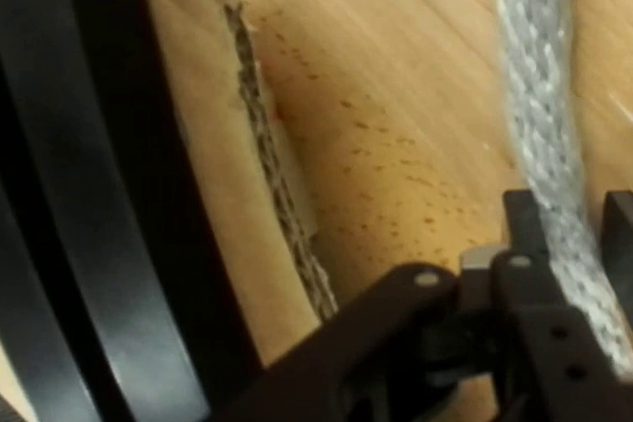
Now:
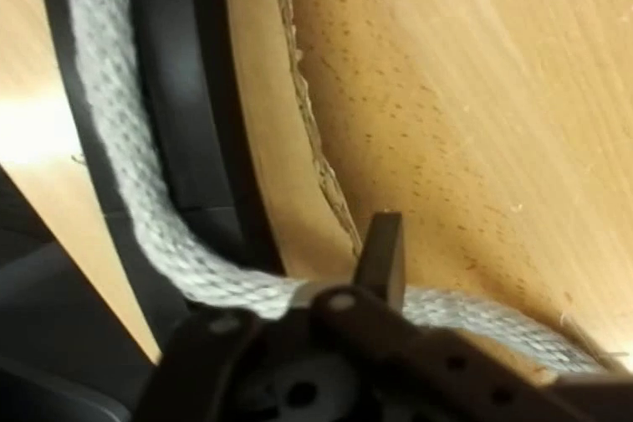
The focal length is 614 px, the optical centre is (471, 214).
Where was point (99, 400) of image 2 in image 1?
out of view
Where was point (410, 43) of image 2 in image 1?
hidden
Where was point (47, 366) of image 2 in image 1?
out of view
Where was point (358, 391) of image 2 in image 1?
on the gripper
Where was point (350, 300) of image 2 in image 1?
on the gripper
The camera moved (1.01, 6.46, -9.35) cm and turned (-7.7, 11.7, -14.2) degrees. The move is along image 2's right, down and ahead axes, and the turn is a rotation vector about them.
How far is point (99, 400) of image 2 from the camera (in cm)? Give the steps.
In image 1: out of view, so can't triangulate
Estimated depth ≈ 109.6 cm
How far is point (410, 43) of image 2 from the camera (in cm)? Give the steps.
In image 1: hidden, so can't triangulate
Estimated depth ≈ 27.4 cm
